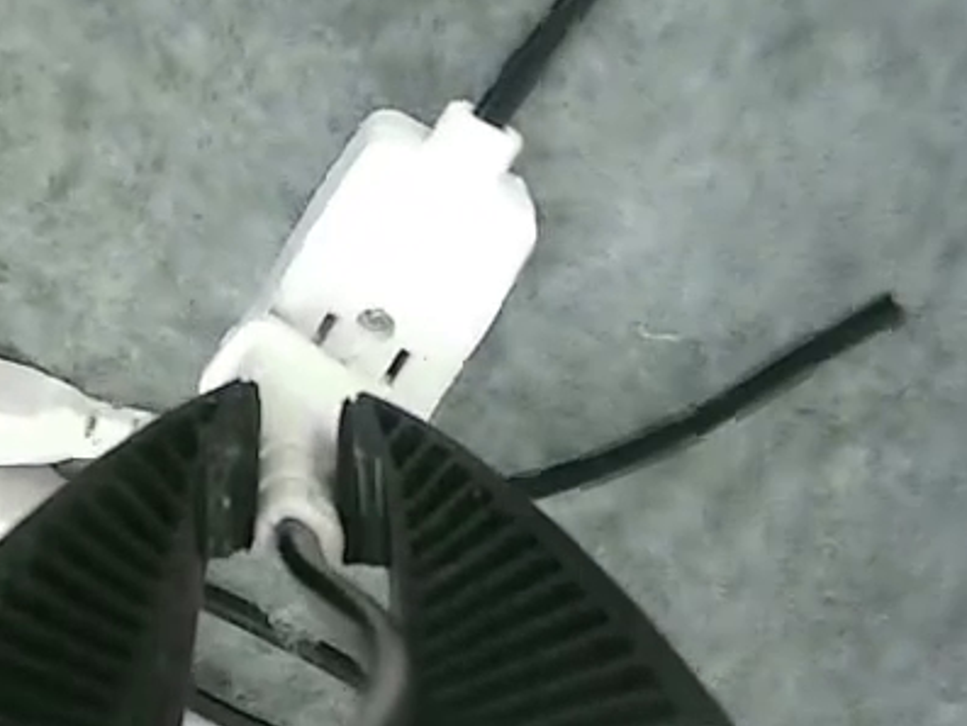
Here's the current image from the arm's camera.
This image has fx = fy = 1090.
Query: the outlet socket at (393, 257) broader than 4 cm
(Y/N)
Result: N
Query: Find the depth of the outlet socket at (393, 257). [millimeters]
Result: Its depth is about 142 mm.
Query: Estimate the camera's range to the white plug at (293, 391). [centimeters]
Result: Approximately 13.9 cm.
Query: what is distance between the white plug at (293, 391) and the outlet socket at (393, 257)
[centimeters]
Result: I'd say 2.1 cm.
